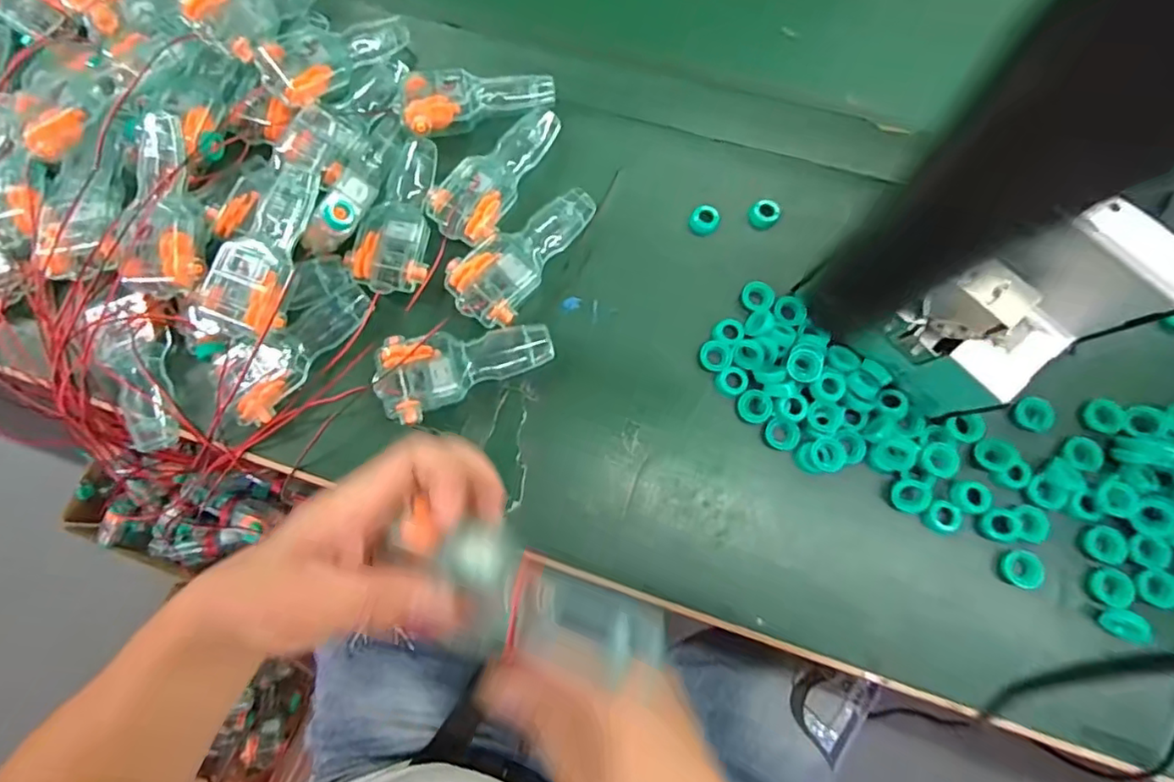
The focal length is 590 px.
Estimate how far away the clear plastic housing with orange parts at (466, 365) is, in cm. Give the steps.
Edges: (374, 373), (555, 357)
Actual size ≈ 13.0 cm
Size in the image = sqrt((555 - 374)^2 + (373 - 357)^2) = 182 px
Distance from the camera = focal length * actual size / size in the image = 590 * 13.0 / 182 = 42.1 cm
